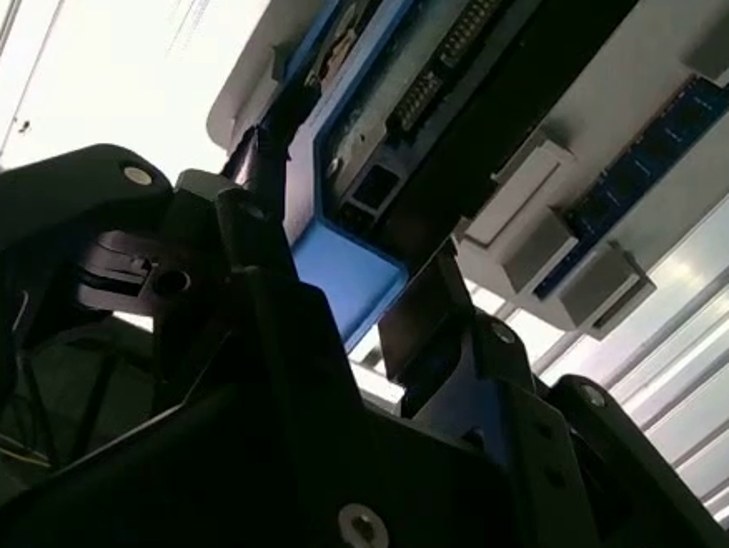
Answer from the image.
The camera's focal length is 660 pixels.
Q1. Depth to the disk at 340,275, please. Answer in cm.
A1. about 12.5 cm

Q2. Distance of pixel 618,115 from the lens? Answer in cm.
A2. about 27.9 cm

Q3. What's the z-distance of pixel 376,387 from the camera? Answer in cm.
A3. about 36.0 cm

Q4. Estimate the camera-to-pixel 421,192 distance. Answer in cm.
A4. about 12.2 cm

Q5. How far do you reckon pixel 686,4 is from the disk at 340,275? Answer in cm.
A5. about 20.9 cm

